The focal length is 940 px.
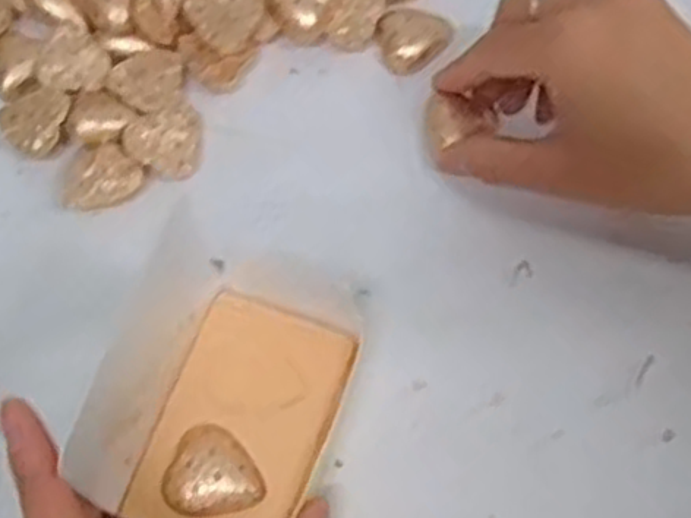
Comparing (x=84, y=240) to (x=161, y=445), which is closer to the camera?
(x=161, y=445)

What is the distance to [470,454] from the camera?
0.36 metres

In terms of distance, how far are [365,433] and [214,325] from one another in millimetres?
72

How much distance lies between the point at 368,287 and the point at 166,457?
0.11m

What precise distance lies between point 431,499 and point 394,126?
0.17 meters

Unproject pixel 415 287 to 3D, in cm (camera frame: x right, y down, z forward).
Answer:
(2.8, 1.2, 39.1)

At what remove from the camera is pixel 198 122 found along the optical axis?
41.7 centimetres

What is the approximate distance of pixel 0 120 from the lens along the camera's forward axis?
413 millimetres

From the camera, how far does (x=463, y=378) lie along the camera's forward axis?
37.5 centimetres

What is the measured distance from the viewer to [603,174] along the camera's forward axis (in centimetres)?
35.7

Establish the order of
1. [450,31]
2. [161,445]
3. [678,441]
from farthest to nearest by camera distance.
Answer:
[450,31] → [678,441] → [161,445]

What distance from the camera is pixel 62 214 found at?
1.309 feet

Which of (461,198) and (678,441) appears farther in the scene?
(461,198)

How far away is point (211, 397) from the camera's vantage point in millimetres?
339

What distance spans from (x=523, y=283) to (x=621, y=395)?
0.192 ft

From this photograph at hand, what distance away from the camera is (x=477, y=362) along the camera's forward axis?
37.8cm

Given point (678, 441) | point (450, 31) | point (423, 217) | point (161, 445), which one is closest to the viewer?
point (161, 445)

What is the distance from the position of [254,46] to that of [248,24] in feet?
0.04

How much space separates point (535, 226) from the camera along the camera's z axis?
1.327 ft

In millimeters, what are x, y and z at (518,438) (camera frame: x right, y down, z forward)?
(67, 69, 366)

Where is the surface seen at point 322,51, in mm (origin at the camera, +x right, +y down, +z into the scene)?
(-11, -94, 442)

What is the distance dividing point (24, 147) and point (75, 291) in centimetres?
7.0

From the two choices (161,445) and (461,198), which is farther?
(461,198)
